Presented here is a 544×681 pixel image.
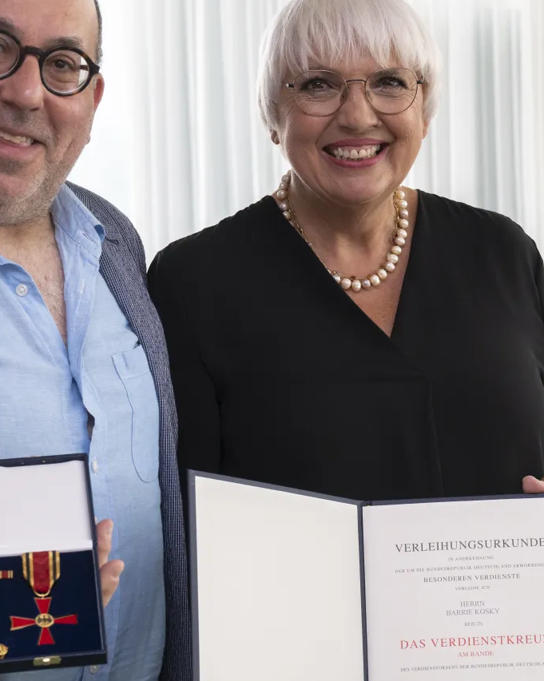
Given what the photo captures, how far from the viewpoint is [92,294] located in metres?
1.52

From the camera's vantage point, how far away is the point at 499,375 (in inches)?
67.2

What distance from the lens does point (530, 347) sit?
5.84 feet

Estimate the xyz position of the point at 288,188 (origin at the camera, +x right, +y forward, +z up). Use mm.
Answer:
(27, 1882, 243)

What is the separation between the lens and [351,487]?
5.35 feet

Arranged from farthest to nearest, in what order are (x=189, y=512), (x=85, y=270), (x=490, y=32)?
1. (x=490, y=32)
2. (x=85, y=270)
3. (x=189, y=512)

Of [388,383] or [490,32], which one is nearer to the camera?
[388,383]

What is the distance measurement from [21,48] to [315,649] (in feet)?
2.63

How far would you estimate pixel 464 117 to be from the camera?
5131 mm

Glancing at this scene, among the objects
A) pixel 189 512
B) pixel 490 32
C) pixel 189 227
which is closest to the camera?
pixel 189 512

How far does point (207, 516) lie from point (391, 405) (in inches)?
16.7

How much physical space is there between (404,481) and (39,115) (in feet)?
2.27

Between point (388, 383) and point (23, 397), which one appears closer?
point (23, 397)

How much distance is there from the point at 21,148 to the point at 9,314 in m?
0.20

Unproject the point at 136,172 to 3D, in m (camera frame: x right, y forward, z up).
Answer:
(-0.72, 6.32, 0.90)

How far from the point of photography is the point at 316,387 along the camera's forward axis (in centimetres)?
165

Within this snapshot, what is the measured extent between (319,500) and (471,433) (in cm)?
37

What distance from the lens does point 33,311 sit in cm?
144

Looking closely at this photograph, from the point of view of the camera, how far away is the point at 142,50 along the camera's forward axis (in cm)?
624

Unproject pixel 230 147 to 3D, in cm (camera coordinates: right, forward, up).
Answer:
(-21, 607, 99)

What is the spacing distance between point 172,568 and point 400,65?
0.81m

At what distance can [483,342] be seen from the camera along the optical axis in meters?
1.72
